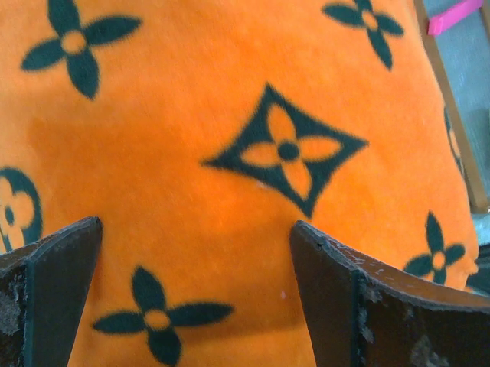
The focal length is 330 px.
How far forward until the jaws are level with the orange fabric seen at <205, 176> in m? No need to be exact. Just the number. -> 0.02
